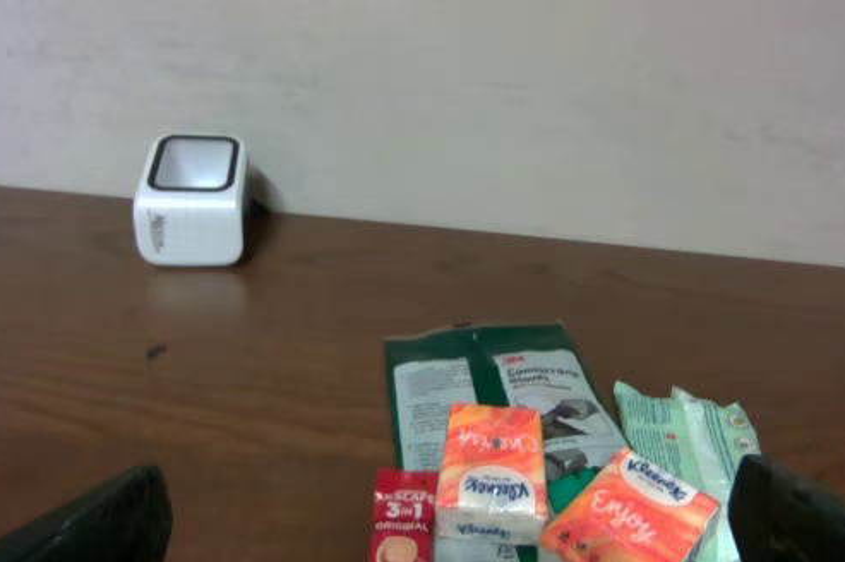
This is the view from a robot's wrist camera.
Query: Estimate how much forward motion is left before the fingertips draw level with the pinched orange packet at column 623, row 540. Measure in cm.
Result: 10
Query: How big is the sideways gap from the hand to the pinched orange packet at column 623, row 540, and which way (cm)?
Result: right: 8
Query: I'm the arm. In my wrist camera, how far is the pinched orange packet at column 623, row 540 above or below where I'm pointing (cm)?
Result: down: 12
